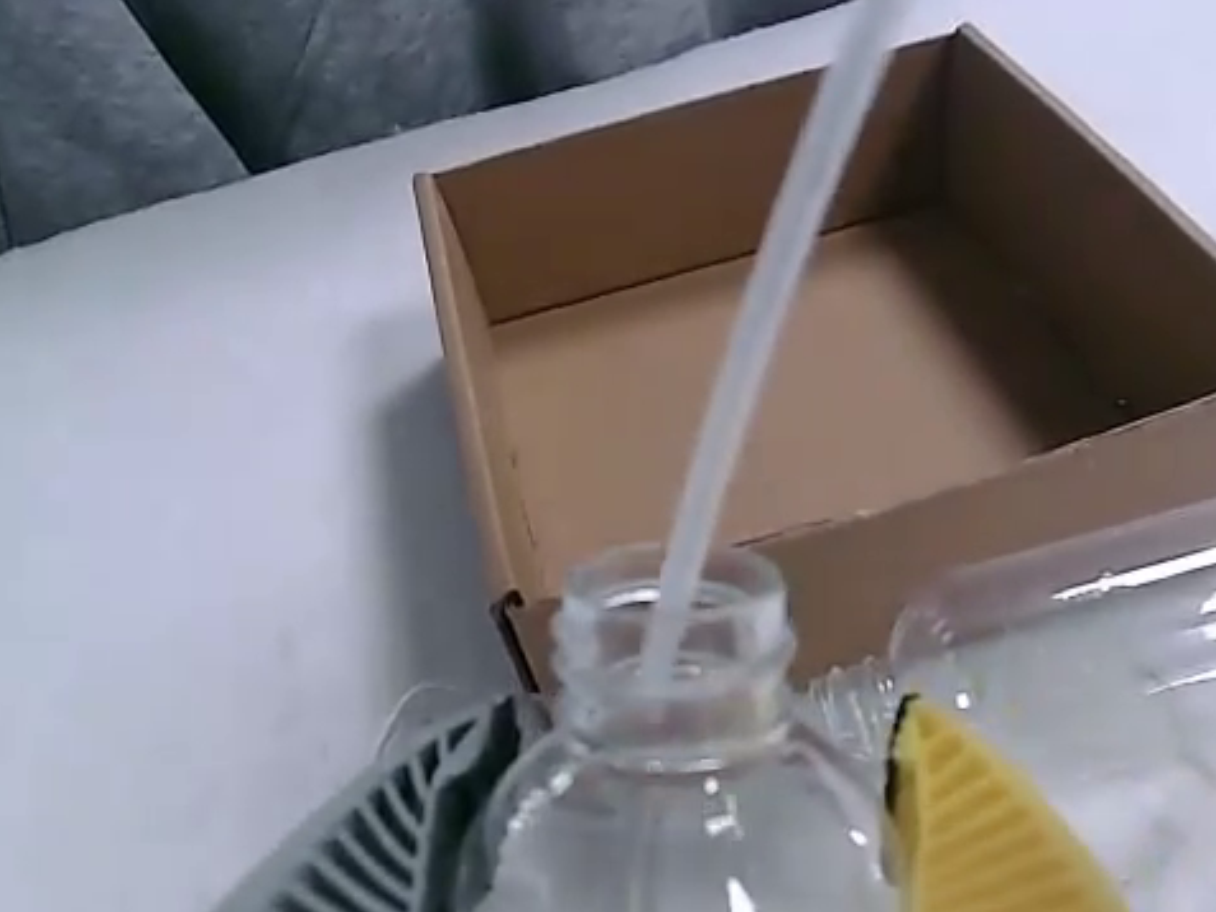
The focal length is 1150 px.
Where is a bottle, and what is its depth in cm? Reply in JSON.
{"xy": [676, 910], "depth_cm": 10.3}
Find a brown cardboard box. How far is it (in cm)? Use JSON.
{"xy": [1028, 357], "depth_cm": 30.8}
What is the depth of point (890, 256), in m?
0.35
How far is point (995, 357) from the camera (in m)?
0.31
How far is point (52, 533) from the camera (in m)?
0.34
